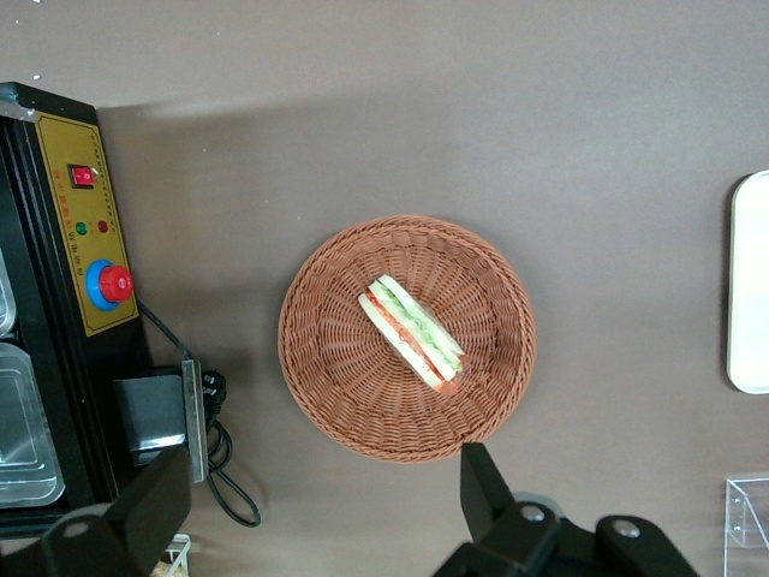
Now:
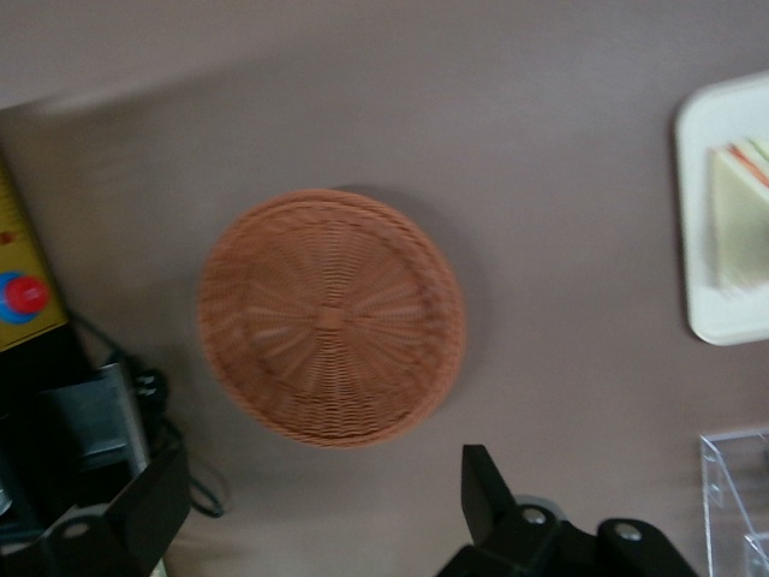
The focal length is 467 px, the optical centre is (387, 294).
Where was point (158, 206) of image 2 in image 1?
[249, 213]
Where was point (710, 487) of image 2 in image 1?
[733, 527]
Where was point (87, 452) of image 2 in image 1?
[145, 446]
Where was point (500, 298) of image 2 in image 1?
[560, 333]
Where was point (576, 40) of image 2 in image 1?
[654, 114]
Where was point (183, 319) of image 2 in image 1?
[253, 323]
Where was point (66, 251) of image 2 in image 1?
[148, 247]
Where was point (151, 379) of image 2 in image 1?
[213, 380]
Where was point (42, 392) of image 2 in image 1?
[114, 381]
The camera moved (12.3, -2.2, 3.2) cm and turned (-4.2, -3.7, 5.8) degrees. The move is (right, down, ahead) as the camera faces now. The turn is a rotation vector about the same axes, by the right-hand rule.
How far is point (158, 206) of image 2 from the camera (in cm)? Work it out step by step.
Match in image 1: (249, 213)
Lens distortion: small
Without the rotation = (249, 213) rotated by (4.2, 3.7, -5.8) degrees = (270, 192)
Disparity in x = 270 - 158 = 112 px
Pixels from centre = 270 - 387 = -117 px
Depth = (focal length * move right - pixels from centre * move ahead) / disparity = (467 * 12.3 - (-117) * 3.2) / 112 = (5744.1 - (-374.4)) / 112 = 6118.5 / 112 = 54.6 cm
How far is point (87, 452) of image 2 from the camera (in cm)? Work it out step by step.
Match in image 1: (145, 446)
Lens distortion: small
Without the rotation = (145, 446) rotated by (4.2, 3.7, -5.8) degrees = (201, 426)
Disparity in x = 201 - 87 = 114 px
Pixels from centre = 201 - 387 = -186 px
Depth = (focal length * move right - pixels from centre * move ahead) / disparity = (467 * 12.3 - (-186) * 3.2) / 114 = (5744.1 - (-595.2)) / 114 = 6339.3 / 114 = 55.6 cm
